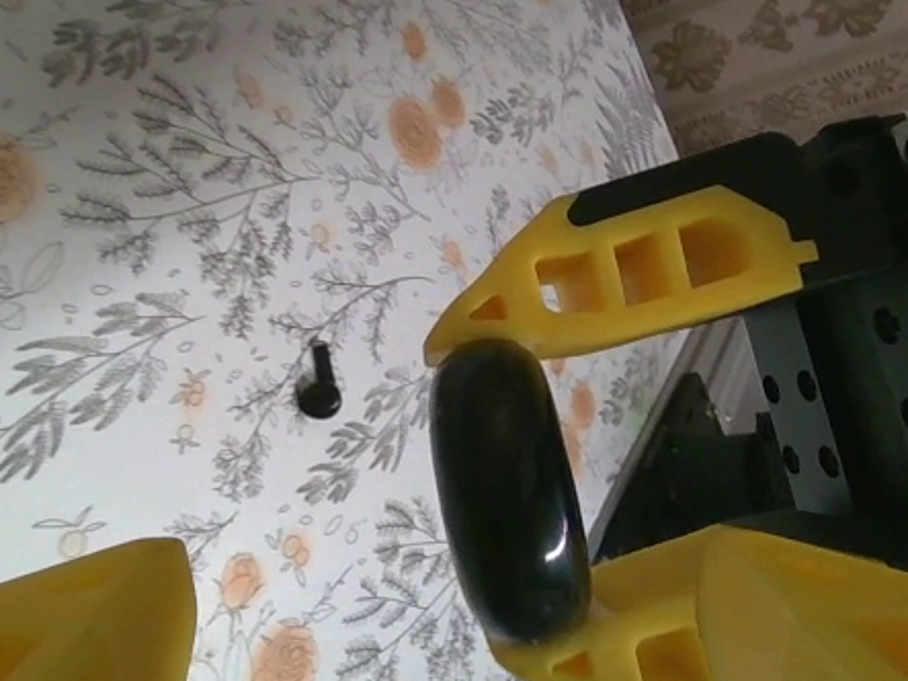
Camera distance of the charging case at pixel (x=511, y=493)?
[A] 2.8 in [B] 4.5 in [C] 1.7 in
B
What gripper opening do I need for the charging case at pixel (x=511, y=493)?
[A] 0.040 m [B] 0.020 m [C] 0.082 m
B
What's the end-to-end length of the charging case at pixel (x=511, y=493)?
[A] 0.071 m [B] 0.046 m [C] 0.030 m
B
